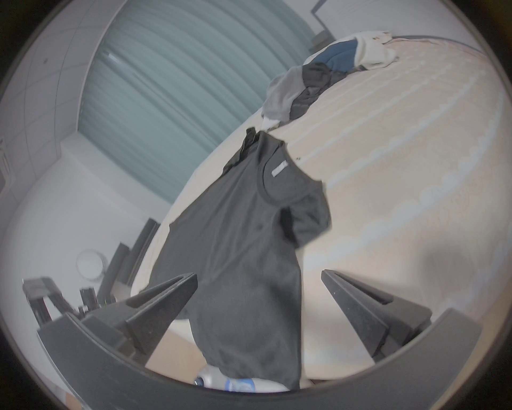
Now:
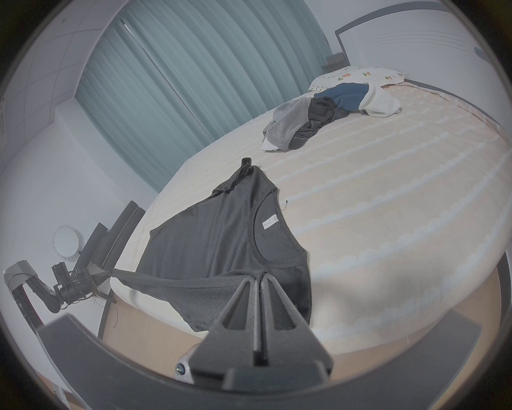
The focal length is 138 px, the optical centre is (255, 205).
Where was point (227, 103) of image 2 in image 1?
[224, 105]
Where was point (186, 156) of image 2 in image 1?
[195, 165]
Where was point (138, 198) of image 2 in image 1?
[155, 215]
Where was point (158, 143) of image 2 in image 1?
[165, 158]
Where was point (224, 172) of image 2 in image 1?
hidden
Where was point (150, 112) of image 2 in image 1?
[152, 130]
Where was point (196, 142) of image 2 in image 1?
[202, 151]
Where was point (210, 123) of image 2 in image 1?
[212, 129]
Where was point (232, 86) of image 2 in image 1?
[226, 88]
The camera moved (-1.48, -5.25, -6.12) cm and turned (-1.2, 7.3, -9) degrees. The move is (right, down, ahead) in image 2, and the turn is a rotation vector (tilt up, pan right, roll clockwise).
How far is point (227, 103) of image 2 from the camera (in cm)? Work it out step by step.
Same point in image 1: (224, 105)
Lens distortion: too large to triangulate
Depth ≈ 132.8 cm
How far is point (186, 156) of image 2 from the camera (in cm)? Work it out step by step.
Same point in image 1: (195, 165)
Lens distortion: too large to triangulate
Depth ≈ 183.7 cm
